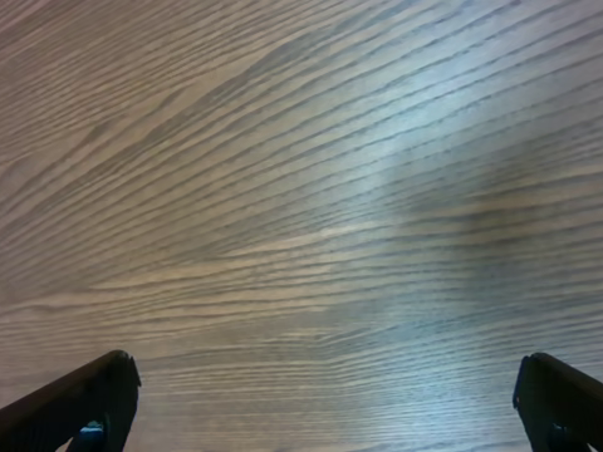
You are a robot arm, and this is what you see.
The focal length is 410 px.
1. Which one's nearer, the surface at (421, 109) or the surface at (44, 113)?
The surface at (421, 109)
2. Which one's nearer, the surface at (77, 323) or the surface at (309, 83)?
The surface at (309, 83)
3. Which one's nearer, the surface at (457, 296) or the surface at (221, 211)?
The surface at (457, 296)
